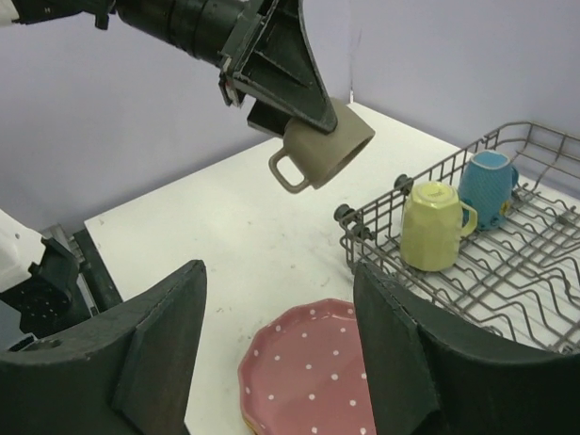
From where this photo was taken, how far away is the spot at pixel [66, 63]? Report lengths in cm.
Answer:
Around 66 centimeters.
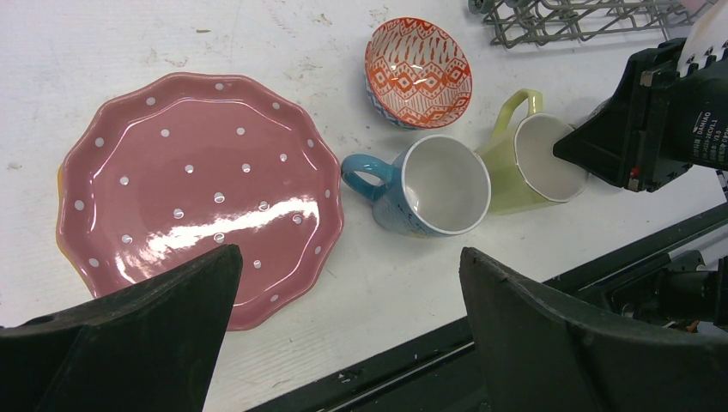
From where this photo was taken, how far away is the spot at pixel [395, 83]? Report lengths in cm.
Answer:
Around 41 centimeters.
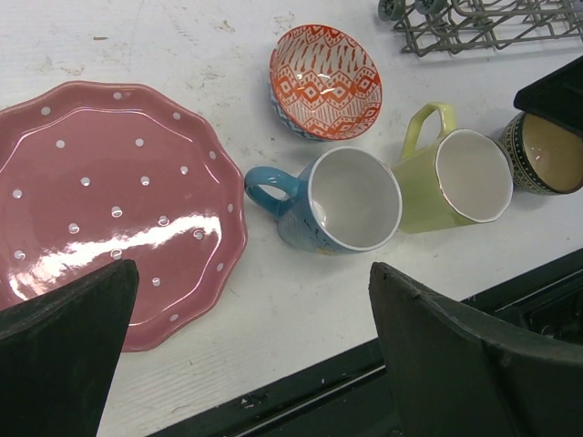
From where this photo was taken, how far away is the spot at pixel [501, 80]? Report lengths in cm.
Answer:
Around 56 centimeters.
